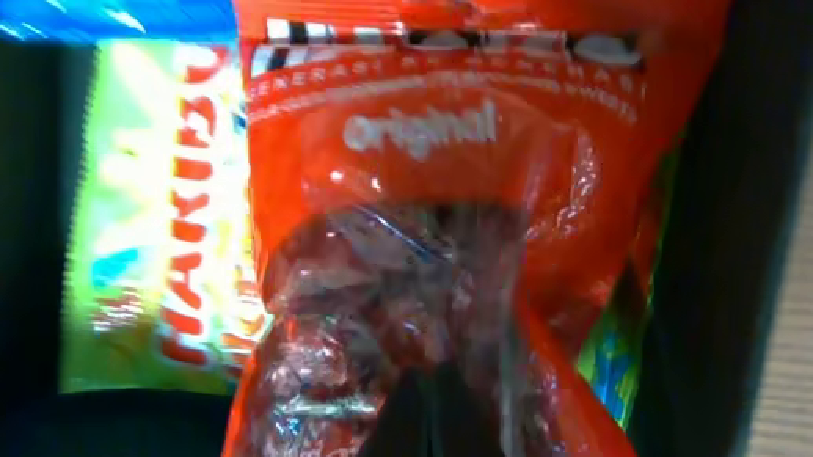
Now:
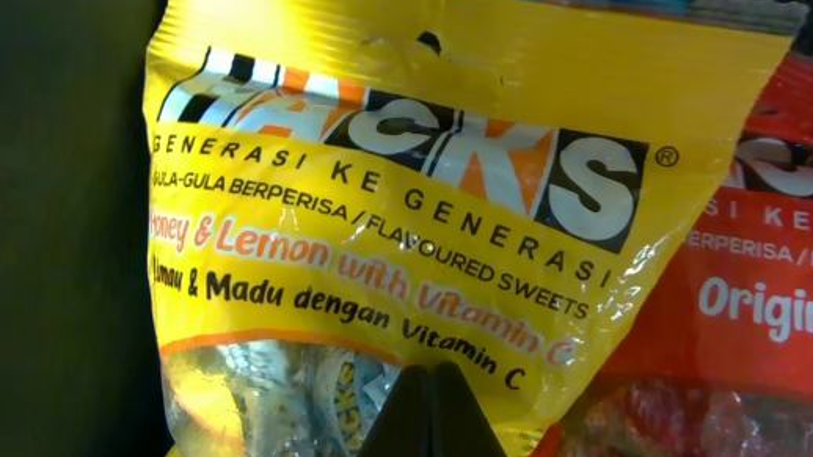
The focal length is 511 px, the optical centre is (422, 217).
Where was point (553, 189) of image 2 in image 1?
moved
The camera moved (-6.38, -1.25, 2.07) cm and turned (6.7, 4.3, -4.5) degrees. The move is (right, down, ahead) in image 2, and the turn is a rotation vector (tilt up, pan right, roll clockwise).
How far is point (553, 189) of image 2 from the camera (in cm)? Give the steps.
Match in image 1: it moved, so can't triangulate
Depth by eye ≈ 8.2 cm
